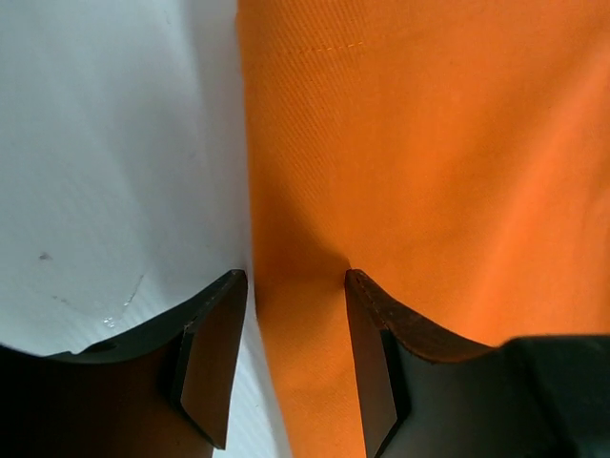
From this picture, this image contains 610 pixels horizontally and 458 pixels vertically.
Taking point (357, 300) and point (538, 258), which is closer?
point (357, 300)

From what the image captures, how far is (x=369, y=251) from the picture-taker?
15.7cm

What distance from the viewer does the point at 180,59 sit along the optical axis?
12.3cm

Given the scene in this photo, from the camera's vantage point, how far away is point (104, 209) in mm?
129

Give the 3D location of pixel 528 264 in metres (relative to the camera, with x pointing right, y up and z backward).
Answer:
(0.116, -0.016, -0.194)

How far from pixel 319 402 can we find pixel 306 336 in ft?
0.125

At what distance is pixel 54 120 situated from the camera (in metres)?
0.117

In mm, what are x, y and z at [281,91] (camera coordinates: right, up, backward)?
(-9, 50, -129)

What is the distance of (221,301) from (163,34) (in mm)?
88

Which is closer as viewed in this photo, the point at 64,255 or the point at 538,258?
the point at 64,255

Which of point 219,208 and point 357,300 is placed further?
point 219,208

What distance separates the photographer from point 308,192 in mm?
141

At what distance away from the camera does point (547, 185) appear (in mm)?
180

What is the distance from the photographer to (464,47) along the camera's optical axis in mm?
143

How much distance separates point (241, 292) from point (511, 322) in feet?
0.497

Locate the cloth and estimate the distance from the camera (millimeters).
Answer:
(429, 162), 153 millimeters

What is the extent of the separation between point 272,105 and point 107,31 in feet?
0.182

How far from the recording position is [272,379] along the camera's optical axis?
0.169 meters
